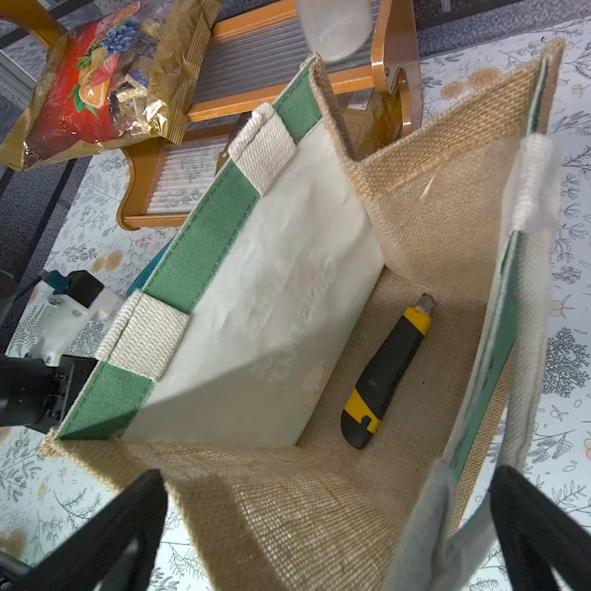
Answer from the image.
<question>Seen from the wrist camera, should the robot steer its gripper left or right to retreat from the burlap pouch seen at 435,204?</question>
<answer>left</answer>
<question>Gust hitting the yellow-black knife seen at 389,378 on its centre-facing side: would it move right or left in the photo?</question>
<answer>right</answer>
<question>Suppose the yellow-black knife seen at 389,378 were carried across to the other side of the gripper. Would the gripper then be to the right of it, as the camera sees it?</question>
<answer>yes</answer>
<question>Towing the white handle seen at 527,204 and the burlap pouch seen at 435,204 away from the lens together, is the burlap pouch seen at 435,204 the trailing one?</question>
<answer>no</answer>
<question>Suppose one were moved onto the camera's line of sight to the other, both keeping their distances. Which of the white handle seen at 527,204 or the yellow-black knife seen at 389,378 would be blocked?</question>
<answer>the yellow-black knife</answer>
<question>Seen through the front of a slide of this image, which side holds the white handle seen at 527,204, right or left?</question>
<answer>right</answer>
